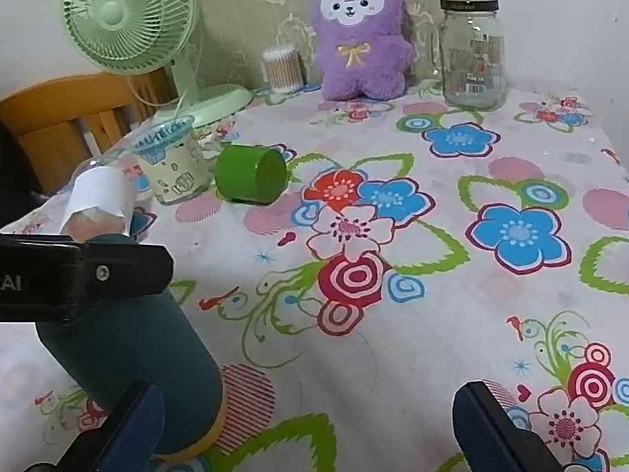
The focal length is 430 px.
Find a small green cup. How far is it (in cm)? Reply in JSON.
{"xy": [250, 174], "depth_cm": 36.2}
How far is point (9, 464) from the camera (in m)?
0.21
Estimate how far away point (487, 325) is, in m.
0.24
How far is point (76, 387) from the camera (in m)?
0.26
